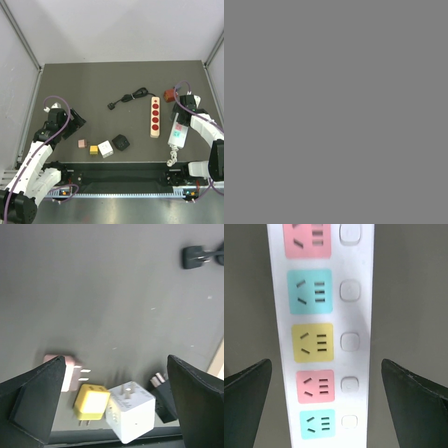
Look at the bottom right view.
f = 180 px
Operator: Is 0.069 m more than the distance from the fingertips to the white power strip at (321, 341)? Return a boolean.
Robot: True
